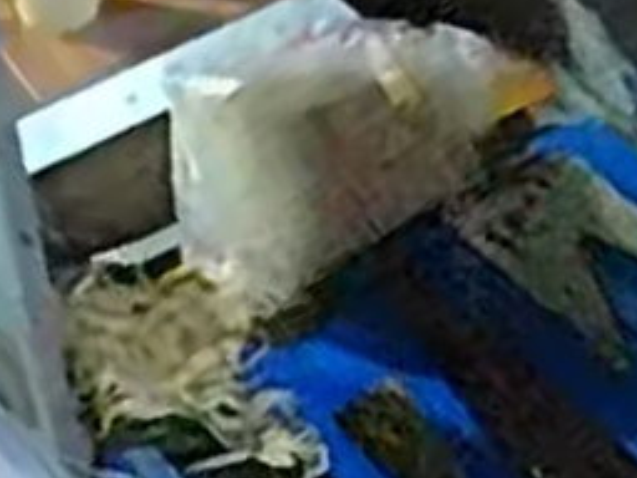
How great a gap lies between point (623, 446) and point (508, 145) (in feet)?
0.633

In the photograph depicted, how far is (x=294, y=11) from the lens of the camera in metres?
0.919

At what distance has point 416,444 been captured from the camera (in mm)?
736

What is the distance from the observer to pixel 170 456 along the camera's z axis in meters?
0.709

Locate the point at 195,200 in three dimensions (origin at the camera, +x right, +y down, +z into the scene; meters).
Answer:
(-0.052, -0.016, 0.757)

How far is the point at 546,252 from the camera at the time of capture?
0.803 meters

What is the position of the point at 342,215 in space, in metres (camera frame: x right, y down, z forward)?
(0.010, -0.010, 0.774)

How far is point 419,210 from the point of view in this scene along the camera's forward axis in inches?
30.93

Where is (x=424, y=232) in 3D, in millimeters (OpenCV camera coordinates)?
(48, -3, 797)

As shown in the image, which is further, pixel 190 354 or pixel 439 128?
pixel 439 128

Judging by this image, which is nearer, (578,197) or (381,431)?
(381,431)

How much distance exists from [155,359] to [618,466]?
196 mm

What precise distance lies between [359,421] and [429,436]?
0.030 m

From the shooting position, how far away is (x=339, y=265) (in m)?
0.776

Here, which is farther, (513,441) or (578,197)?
(578,197)

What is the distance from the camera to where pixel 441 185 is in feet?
2.597

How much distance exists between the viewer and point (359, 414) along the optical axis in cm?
74.4

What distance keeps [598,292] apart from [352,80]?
0.145 meters

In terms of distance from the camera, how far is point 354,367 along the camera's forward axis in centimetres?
75.4

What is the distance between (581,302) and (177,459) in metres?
0.196

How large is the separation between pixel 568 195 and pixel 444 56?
9.4cm
